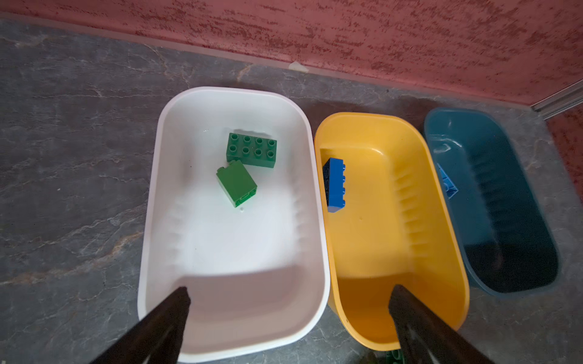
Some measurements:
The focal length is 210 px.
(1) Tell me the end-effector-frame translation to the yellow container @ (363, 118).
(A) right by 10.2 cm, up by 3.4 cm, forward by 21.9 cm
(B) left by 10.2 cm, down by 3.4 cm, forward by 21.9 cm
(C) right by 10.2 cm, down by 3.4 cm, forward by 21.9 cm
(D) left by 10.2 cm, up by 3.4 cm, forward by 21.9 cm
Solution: A
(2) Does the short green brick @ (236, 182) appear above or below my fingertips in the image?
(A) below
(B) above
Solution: B
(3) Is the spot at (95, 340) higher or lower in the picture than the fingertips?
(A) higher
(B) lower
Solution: B
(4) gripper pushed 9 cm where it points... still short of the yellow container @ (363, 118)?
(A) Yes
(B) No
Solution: A
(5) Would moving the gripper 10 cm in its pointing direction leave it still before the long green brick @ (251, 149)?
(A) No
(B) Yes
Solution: B
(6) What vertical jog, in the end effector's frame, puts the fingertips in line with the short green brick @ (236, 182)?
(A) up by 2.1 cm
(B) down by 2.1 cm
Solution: B
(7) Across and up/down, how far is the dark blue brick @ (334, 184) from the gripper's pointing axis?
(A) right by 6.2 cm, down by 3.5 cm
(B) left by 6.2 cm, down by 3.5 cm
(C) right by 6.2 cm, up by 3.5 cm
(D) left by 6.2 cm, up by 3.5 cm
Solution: A
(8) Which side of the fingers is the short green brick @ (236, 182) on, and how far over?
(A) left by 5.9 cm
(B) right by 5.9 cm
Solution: A
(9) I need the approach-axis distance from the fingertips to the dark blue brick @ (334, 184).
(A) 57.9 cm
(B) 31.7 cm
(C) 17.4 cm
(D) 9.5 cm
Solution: C
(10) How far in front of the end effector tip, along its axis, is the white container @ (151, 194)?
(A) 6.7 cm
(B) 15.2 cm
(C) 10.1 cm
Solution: C
